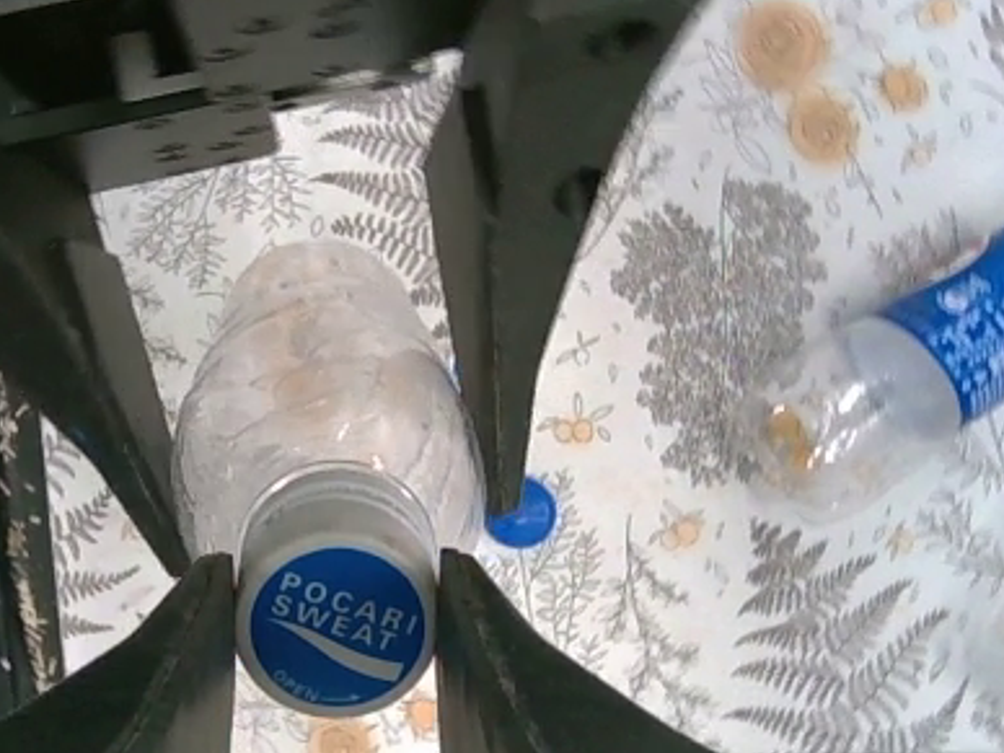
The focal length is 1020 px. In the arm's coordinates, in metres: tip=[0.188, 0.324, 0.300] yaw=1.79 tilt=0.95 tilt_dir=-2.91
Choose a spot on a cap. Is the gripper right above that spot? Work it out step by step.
Cap: at (335, 599)
Going straight down, the gripper lands at: (340, 574)
Offset right in the image ≈ -0.001 m
Offset up in the image ≈ -0.003 m
Image right, in the arm's axes = (cos(yaw), sin(yaw)) = (cos(1.79), sin(1.79)) = (-0.217, 0.976)
Image up, in the arm's axes = (-sin(yaw), cos(yaw)) = (-0.976, -0.217)
Move = offset right × image right + offset up × image up = -0.001 × (-0.217, 0.976) + (-0.003) × (-0.976, -0.217) = (0.003, 0.000) m
Target = tip + move = (0.188, 0.324) + (0.003, 0.000) = (0.191, 0.324) m
Distance to move = √(0.003² + 0.000²) = 0.003 m
Lined up (within 0.02 m)? 0.003 < 0.02, so yes
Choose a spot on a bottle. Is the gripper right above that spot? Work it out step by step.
Bottle: at (329, 469)
Going straight down, the gripper lands at: (340, 574)
Offset right in the image ≈ -0.002 m
Offset up in the image ≈ 0.016 m
Image right, in the arm's axes = (cos(yaw), sin(yaw)) = (cos(1.79), sin(1.79)) = (-0.217, 0.976)
Image up, in the arm's axes = (-sin(yaw), cos(yaw)) = (-0.976, -0.217)
Move = offset right × image right + offset up × image up = -0.002 × (-0.217, 0.976) + 0.016 × (-0.976, -0.217) = (-0.015, -0.005) m
Target = tip + move = (0.188, 0.324) + (-0.015, -0.005) = (0.173, 0.319) m
Distance to move = √((-0.015)² + (-0.005)²) = 0.016 m
Lined up (within 0.02 m)? 0.016 < 0.02, so yes
